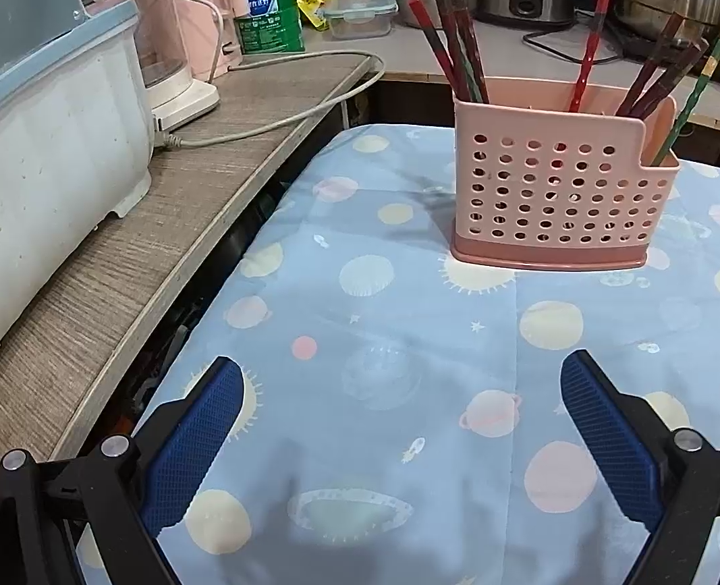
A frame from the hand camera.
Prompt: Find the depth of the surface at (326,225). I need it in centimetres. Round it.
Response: 40cm

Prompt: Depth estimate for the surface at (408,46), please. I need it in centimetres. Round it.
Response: 65cm

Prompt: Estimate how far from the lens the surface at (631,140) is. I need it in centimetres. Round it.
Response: 23cm

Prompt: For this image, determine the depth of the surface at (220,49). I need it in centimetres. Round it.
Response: 56cm

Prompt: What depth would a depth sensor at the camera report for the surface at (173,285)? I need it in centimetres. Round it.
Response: 29cm

